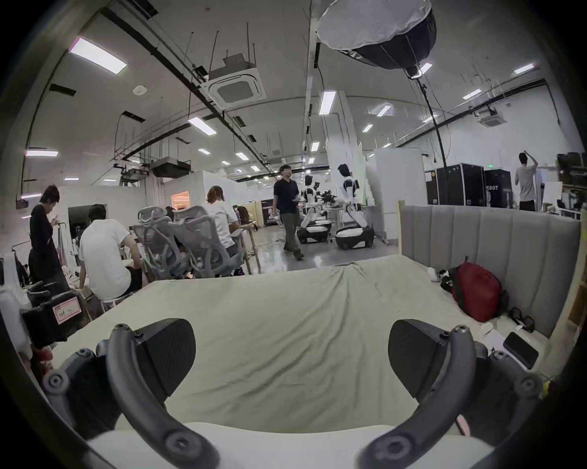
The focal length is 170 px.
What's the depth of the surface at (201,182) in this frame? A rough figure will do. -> 628 cm
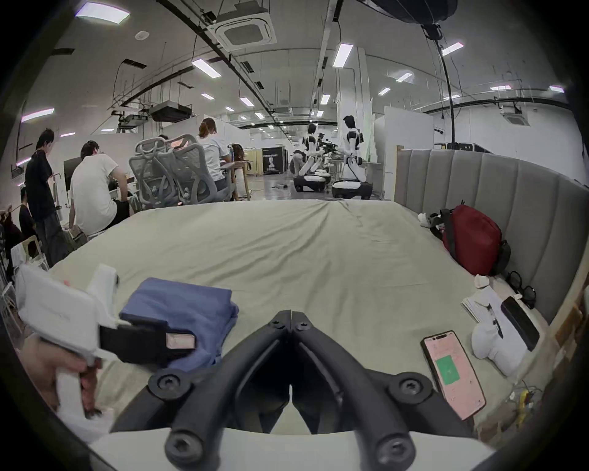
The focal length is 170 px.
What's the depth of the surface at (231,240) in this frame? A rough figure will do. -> 56 cm
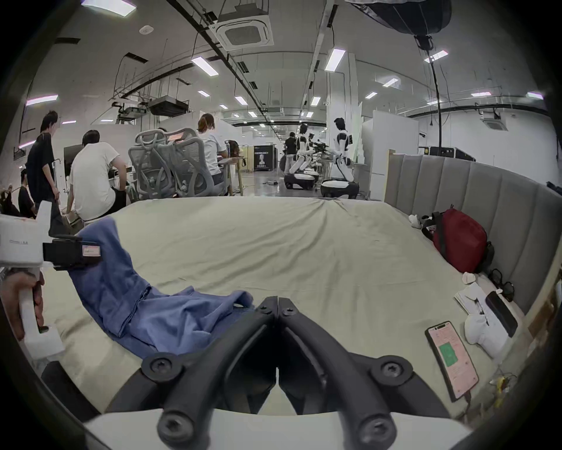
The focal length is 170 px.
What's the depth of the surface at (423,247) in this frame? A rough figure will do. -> 46 cm
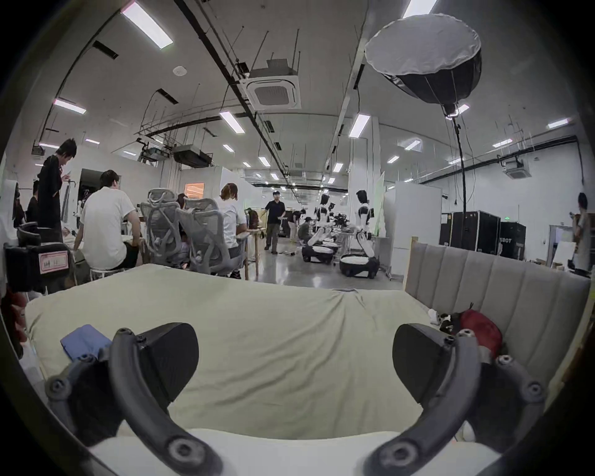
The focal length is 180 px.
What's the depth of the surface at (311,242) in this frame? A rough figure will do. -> 400 cm
